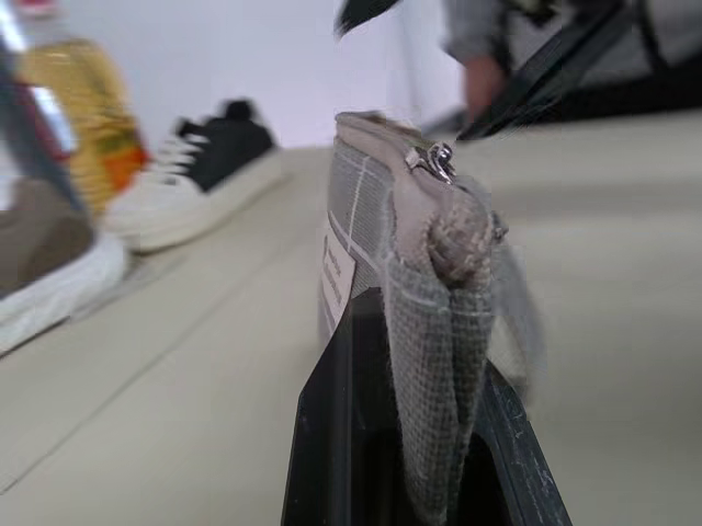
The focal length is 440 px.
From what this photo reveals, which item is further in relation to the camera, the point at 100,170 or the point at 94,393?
the point at 100,170

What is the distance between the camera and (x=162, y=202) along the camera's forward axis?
439 mm

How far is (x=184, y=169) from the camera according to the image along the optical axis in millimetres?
466

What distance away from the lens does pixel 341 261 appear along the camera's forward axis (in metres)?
0.14

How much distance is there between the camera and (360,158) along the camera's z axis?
0.12 m

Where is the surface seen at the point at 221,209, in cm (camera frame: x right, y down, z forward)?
(-14.4, -6.1, 48.1)

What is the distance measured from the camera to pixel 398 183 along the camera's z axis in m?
0.07

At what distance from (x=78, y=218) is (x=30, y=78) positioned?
207mm

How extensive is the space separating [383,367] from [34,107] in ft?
1.88

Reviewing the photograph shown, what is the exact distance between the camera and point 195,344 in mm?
291

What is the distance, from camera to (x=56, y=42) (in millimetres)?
454

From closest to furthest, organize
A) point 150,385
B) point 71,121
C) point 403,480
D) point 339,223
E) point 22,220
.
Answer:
1. point 403,480
2. point 339,223
3. point 150,385
4. point 22,220
5. point 71,121

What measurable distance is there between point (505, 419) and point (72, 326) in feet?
1.24

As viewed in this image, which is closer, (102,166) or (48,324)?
(48,324)

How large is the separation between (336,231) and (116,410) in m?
0.19

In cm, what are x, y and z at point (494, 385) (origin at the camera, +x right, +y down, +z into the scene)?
(2.2, 1.9, 6.8)

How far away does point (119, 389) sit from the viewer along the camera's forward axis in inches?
10.42
